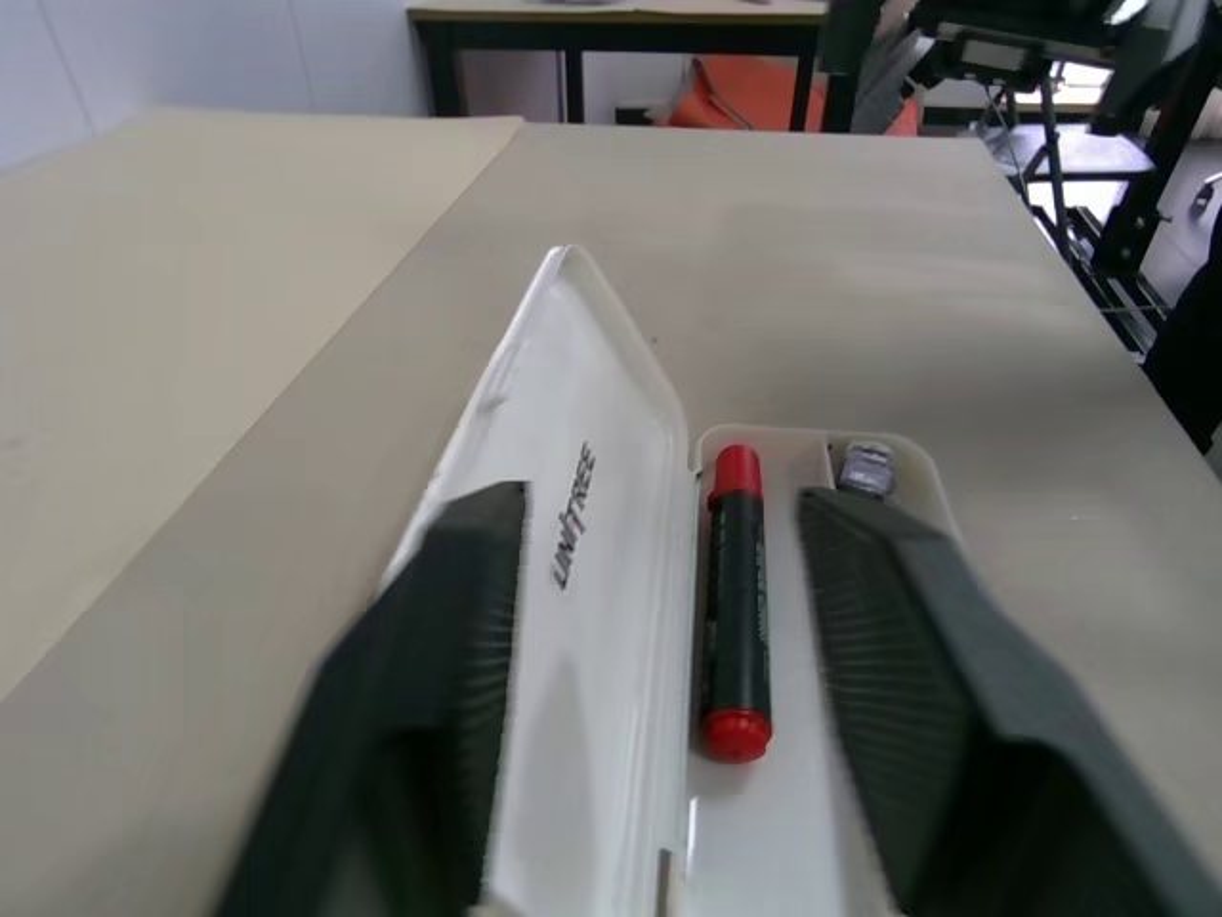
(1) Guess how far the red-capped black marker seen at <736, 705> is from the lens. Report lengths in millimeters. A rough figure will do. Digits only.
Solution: 198
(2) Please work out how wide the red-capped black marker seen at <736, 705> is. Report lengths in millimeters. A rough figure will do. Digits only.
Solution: 17
